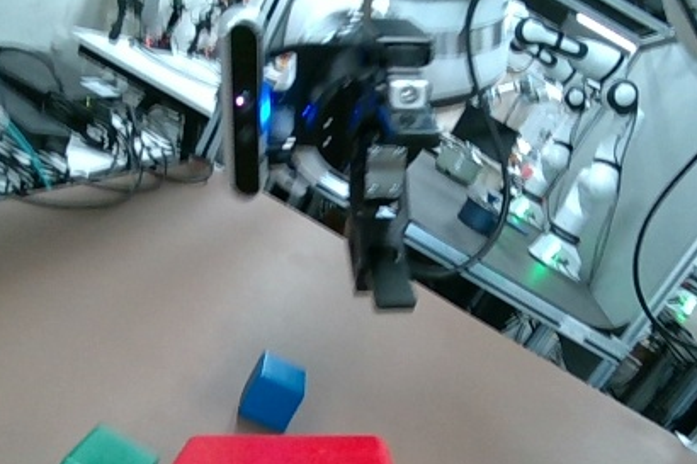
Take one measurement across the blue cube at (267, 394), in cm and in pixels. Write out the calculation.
True size: about 5.5 cm
Edges: (245, 383), (297, 409)
Size in the image = sqrt((297 - 245)^2 + (409 - 383)^2) = 58 px
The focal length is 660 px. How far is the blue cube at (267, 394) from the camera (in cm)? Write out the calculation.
Distance from the camera = focal length * true size / size in the image = 660 * 5.5 / 58 = 62.6 cm
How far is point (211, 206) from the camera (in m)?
1.145
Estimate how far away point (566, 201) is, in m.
2.498
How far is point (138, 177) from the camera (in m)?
1.088
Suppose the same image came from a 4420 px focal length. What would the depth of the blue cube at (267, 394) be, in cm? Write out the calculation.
Distance from the camera = focal length * true size / size in the image = 4420 * 5.5 / 58 = 419.1 cm
